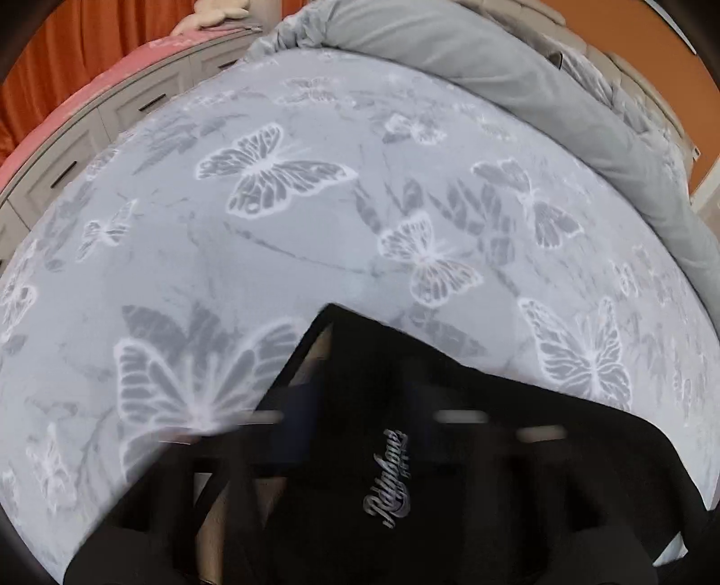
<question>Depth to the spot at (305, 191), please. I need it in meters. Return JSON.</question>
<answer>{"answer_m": 0.196}</answer>
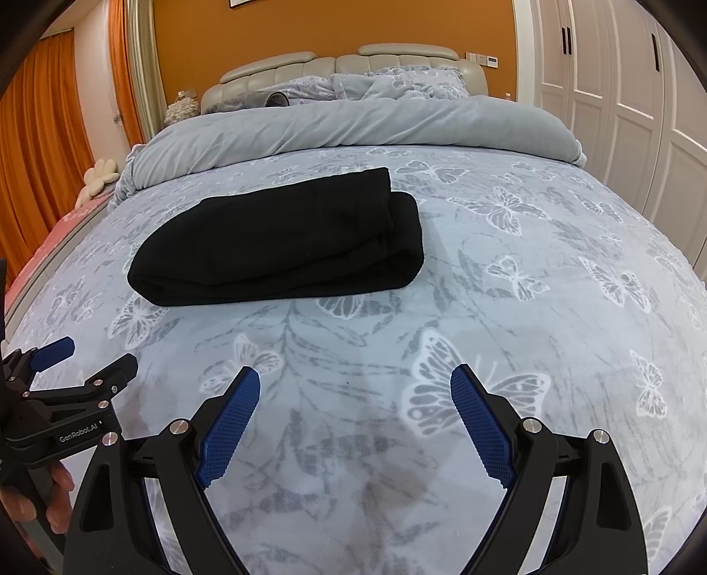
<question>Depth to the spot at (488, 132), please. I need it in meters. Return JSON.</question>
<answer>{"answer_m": 0.616}</answer>
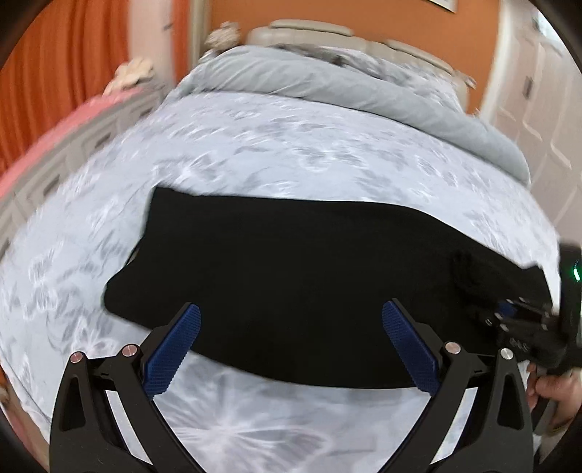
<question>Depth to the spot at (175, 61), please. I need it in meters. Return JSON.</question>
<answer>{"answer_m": 1.212}</answer>
